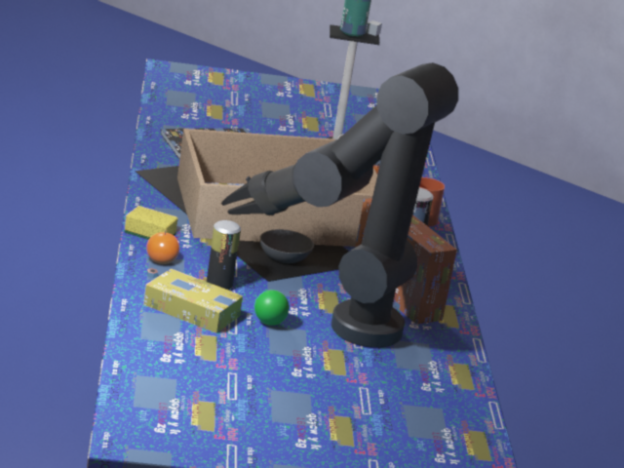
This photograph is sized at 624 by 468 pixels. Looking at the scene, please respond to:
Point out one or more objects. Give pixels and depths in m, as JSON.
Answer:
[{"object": "sponge", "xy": [149, 222], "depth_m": 3.480}, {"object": "ball", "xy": [271, 307], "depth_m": 3.202}]

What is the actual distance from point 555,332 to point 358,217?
1956 millimetres

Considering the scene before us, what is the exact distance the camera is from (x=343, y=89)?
4.063 m

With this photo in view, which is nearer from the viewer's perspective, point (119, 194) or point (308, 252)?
point (308, 252)

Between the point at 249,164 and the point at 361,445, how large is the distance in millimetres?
1063

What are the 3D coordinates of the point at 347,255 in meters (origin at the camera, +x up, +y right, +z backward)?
(-0.041, 0.066, -3.182)

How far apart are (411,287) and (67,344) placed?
178.2cm

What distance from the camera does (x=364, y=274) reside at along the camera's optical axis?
3.173m

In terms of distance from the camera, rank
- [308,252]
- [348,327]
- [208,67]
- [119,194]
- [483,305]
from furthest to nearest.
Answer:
[119,194]
[483,305]
[208,67]
[308,252]
[348,327]

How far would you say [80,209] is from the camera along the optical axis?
5690 millimetres

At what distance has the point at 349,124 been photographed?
4.265m

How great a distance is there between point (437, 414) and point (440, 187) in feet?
2.831

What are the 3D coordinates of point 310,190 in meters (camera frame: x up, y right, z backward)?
(0.081, -0.003, -3.165)

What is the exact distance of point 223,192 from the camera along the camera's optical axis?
3.501 meters

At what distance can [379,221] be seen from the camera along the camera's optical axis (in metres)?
3.141

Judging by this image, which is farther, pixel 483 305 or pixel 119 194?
pixel 119 194

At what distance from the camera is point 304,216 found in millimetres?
3560

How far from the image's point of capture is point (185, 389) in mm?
2980
